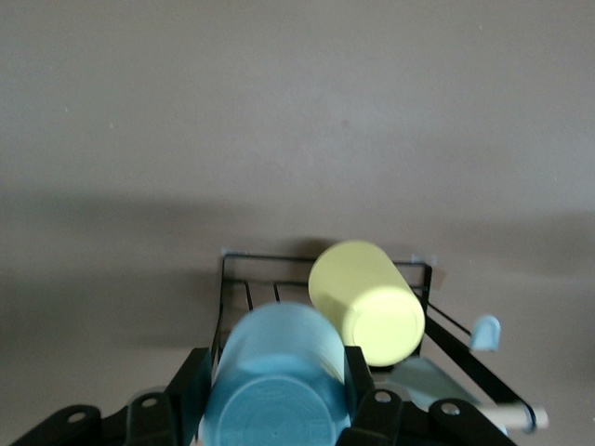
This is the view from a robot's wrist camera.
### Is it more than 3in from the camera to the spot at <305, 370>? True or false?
True

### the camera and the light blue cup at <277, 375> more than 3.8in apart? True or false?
True

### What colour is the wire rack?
Black

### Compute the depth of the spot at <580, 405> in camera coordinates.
18.9in

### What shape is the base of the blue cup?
Round

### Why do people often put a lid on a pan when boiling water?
A lid keeps the heat in, so the water boils faster.

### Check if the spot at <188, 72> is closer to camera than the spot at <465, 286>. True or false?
True

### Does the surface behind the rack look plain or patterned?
Plain, with soft shadows

